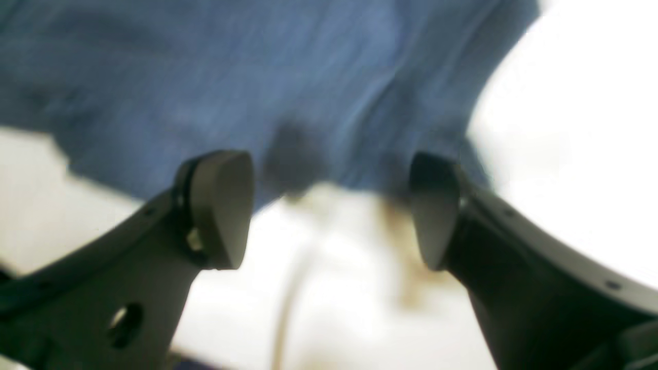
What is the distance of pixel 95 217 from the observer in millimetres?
231

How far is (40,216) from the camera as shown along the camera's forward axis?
0.814 feet

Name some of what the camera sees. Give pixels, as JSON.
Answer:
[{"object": "shirt", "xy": [205, 77]}]

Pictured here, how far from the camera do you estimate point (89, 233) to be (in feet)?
0.77
